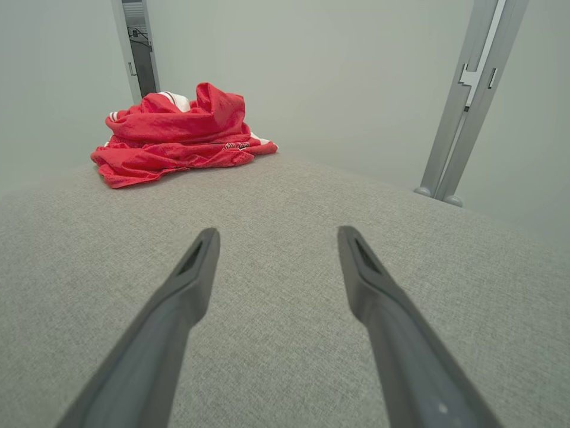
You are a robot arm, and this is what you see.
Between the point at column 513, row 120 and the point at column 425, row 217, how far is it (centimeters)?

38.9

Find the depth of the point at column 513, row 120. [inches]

22.3

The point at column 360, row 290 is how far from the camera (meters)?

0.086

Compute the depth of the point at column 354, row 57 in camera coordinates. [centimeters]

68.1

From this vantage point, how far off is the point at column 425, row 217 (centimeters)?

35.0

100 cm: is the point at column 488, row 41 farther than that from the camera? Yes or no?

no

